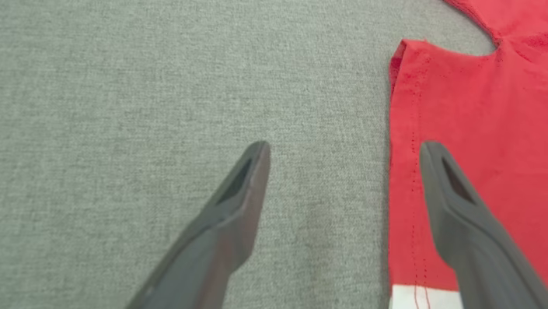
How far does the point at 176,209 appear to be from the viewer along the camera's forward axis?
153mm

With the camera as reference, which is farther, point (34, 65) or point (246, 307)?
point (34, 65)

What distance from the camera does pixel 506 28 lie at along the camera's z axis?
238mm

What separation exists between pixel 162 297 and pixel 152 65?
138 mm

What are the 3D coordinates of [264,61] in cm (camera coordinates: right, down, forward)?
(-0.5, -4.7, 19.4)

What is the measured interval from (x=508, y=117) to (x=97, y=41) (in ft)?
0.711

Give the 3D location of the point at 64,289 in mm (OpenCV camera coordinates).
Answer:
(-66, 43, 138)

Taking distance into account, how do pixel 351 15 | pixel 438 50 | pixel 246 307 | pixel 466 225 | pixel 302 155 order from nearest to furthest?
pixel 466 225 → pixel 246 307 → pixel 302 155 → pixel 438 50 → pixel 351 15

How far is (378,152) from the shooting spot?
0.176 metres

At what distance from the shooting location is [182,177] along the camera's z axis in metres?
0.158

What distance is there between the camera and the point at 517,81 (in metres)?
0.212

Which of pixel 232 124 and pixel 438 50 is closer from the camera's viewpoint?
pixel 232 124

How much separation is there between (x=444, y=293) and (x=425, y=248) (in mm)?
18

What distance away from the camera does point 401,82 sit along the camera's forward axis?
0.190 m

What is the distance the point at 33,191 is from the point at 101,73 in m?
0.057

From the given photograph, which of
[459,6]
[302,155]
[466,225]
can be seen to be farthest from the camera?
[459,6]

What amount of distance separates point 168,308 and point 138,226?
88 millimetres

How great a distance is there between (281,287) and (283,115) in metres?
0.074

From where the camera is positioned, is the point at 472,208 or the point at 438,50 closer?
the point at 472,208

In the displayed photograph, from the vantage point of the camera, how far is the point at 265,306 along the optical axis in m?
0.142

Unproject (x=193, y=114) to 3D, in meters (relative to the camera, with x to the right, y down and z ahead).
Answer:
(-0.035, -0.018, 0.173)

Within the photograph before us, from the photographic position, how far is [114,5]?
201 millimetres

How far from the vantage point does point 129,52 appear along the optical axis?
0.609ft
